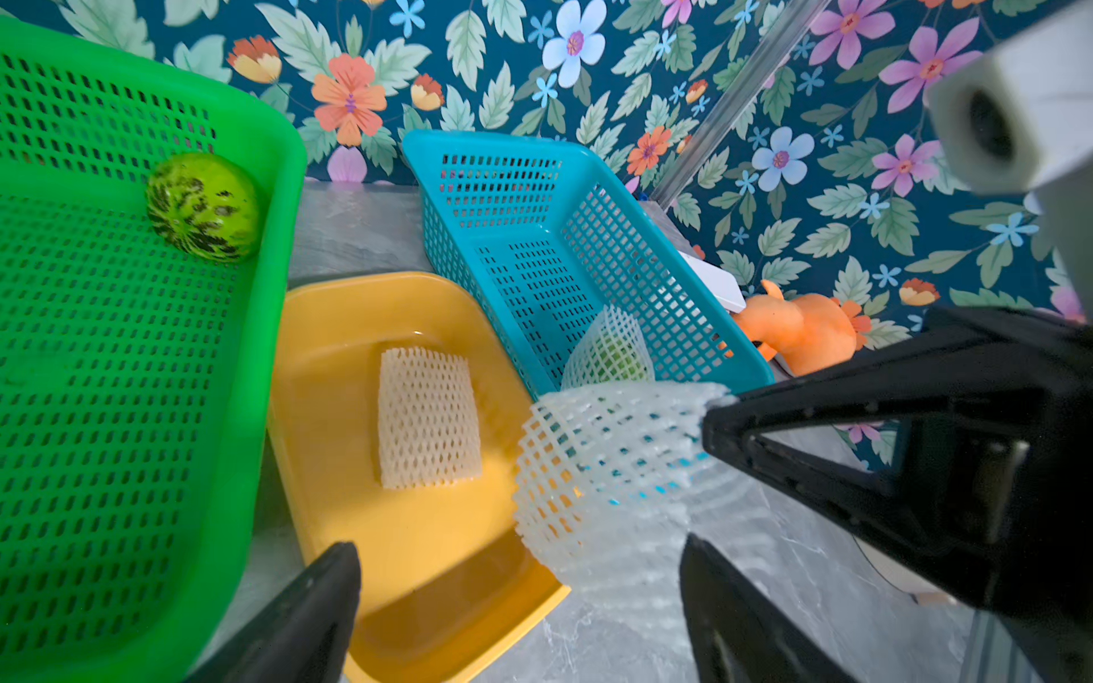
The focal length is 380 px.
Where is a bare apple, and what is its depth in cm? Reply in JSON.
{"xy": [203, 206], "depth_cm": 26.8}
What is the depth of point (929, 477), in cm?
10.4
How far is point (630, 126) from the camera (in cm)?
60.0
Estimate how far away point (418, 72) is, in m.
0.403
